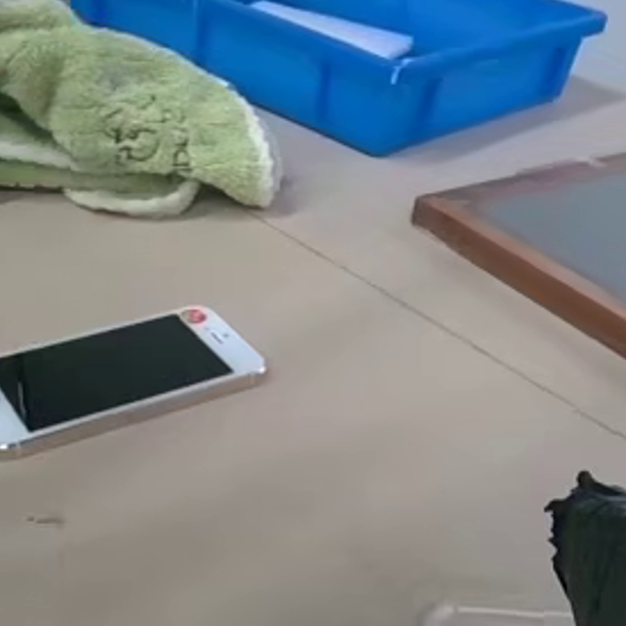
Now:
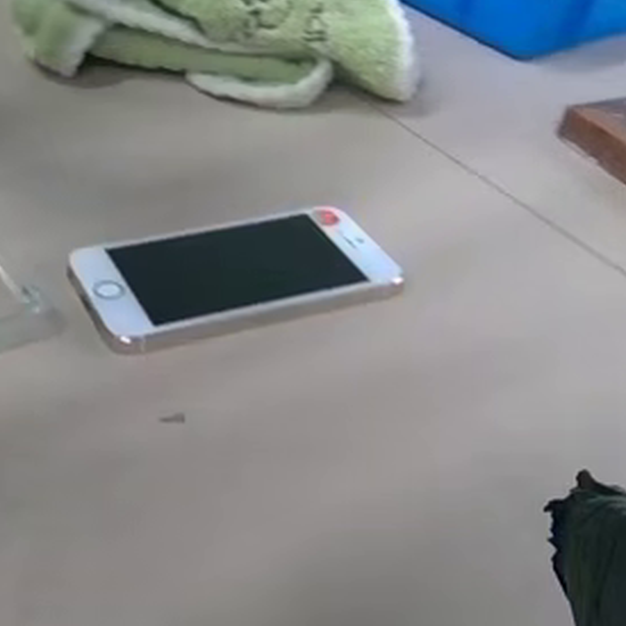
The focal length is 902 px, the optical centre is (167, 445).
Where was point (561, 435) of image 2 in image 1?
[424, 509]
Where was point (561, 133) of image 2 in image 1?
[413, 220]
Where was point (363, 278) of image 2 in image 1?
[228, 371]
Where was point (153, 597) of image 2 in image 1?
out of view
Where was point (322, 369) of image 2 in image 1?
[192, 460]
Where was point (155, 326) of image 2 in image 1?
[31, 432]
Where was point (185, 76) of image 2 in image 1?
[62, 192]
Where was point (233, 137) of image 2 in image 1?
[108, 248]
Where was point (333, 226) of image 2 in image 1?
[200, 323]
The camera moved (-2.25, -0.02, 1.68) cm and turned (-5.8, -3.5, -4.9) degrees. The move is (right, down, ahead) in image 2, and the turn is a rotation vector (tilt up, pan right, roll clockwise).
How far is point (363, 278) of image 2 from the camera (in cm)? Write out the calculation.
Same point in image 1: (228, 371)
Lens distortion: small
With the camera's turn undone = (228, 371) rotated by (5.8, 3.5, 4.9) degrees = (295, 285)
Shift in x = 295 - 363 = -68 px
Pixels from centre = 295 - 167 = 128 px
Depth = (focal length * move right - pixels from centre * move ahead) / shift = (902 * (-2.25) - 128 * 1.68) / (-68) = (-2029.5 - 215.04) / (-68) = -2244.54 / (-68) = 33.0 cm
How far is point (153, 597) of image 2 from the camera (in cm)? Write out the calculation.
Same point in image 1: out of view, so can't triangulate
Depth ≈ 23.0 cm
